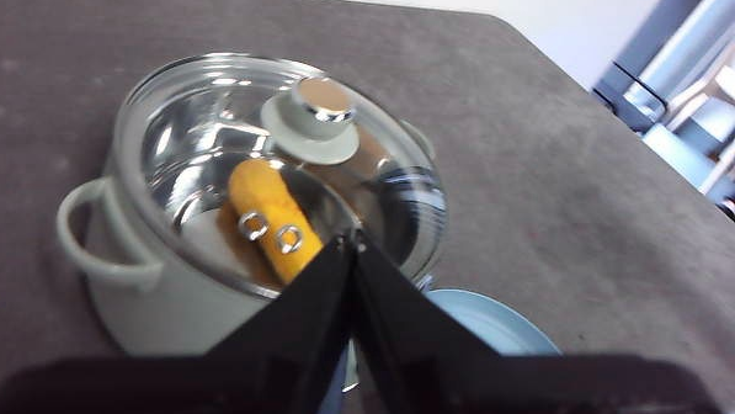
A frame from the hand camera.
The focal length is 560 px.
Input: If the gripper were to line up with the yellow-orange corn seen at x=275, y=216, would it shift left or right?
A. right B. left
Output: B
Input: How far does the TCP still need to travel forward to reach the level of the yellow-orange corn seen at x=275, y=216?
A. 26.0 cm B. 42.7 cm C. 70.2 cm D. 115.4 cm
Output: A
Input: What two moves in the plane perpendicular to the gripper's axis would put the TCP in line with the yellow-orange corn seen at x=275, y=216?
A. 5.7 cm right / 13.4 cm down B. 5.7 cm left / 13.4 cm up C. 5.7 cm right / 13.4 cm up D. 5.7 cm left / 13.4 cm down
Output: D
